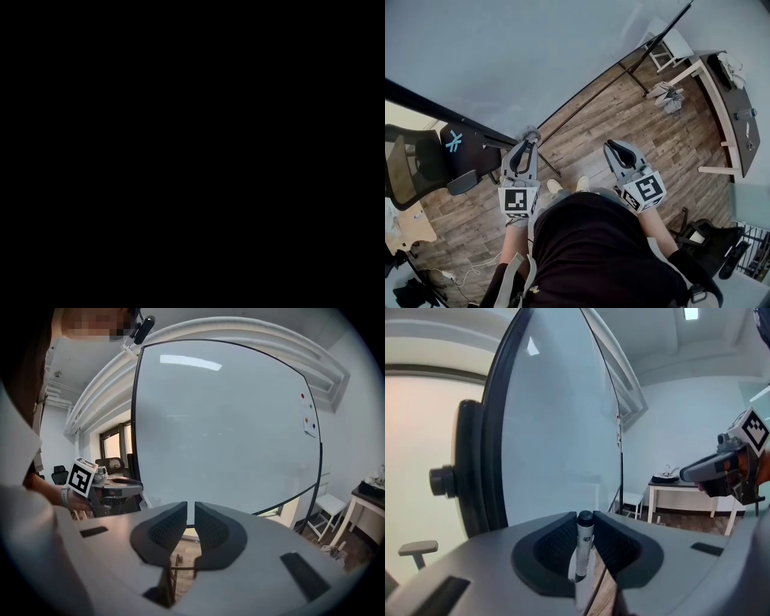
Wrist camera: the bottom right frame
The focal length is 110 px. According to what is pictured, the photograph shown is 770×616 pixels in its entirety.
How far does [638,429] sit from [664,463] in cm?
79.7

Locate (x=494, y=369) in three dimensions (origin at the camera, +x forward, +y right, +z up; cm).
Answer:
(7.3, -7.7, 8.4)

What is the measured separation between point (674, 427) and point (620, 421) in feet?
3.43

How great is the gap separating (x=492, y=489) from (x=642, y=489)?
2.33m

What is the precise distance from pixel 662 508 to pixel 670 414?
1.75m

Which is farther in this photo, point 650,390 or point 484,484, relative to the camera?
point 650,390

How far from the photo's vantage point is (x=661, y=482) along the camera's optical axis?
1.29 m

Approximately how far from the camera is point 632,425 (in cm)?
203.3

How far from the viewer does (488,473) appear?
0.08 m

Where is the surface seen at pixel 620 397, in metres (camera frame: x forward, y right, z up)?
(1.514, 0.650, 0.995)

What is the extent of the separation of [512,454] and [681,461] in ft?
7.50

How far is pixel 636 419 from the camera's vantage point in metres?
1.96

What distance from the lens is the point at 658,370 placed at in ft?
5.13

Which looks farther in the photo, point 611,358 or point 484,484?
point 611,358

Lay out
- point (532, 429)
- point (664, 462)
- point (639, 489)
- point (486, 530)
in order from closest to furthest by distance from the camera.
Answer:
point (486, 530)
point (532, 429)
point (664, 462)
point (639, 489)

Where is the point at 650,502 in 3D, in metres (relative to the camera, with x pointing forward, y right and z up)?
(1.267, 0.946, -0.530)

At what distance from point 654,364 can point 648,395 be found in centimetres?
78.4

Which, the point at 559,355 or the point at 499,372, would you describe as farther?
the point at 559,355

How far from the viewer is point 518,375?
0.314 ft

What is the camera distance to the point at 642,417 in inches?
74.30

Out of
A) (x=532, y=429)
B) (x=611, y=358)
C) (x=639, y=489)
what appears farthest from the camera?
(x=639, y=489)

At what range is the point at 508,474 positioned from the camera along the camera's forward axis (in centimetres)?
9.9

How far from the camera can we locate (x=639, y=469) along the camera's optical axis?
197.4cm
